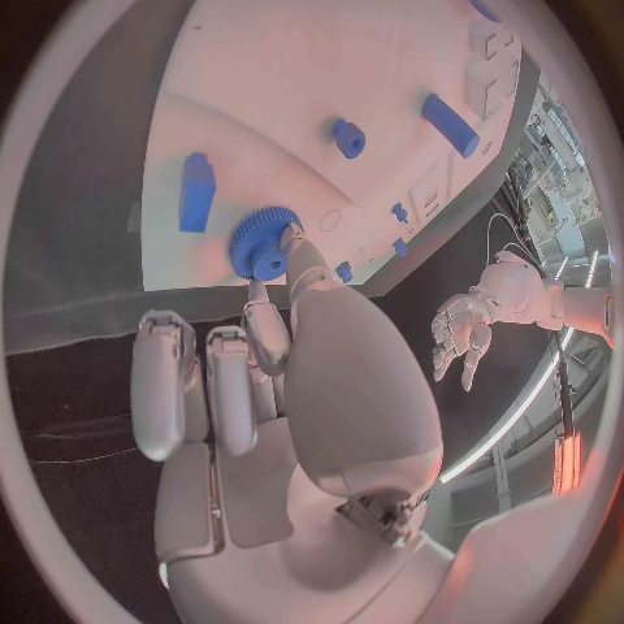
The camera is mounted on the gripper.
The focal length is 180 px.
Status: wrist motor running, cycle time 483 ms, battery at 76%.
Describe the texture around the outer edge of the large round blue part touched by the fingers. Its edge is ridged with many small, evenly spaced teeth.
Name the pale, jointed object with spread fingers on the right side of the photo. A robotic hand
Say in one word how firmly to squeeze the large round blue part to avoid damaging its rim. Gently
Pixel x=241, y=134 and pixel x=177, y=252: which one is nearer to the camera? pixel x=241, y=134
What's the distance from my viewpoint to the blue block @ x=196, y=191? 54 millimeters
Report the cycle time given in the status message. 483 ms
